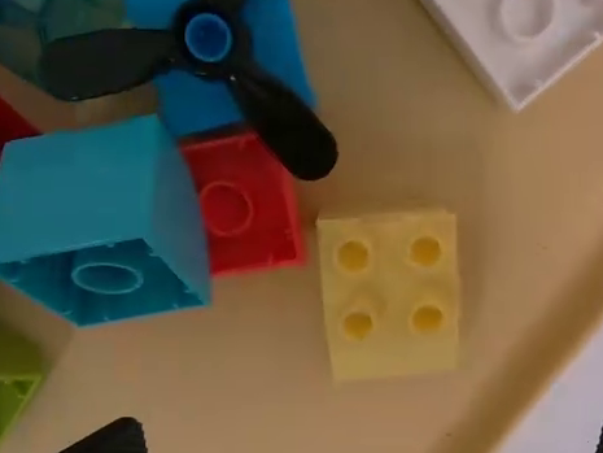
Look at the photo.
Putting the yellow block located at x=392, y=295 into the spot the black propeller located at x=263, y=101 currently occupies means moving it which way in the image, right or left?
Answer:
left
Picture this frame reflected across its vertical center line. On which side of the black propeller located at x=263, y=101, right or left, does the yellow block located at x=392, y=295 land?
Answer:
left
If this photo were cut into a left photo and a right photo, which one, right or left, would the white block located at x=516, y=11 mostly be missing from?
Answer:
left
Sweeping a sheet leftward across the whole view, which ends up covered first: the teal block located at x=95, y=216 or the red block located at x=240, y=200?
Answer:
the red block
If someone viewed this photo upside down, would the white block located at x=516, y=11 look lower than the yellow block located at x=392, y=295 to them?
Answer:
yes
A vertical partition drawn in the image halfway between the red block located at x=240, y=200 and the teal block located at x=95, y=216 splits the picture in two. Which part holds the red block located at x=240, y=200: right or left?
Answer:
right
